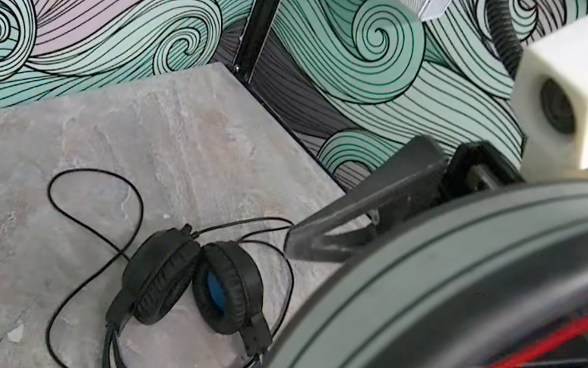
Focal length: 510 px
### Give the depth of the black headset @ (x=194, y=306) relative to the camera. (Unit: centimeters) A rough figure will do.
It's about 61 centimeters away.

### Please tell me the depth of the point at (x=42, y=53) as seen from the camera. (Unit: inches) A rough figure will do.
Depth: 28 inches.

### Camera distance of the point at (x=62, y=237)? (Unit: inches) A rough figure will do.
About 23 inches.

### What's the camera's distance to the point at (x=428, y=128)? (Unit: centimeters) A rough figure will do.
Close to 85 centimeters.

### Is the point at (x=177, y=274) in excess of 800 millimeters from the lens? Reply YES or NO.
NO

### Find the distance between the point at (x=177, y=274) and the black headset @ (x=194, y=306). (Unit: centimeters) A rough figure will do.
Around 10 centimeters.

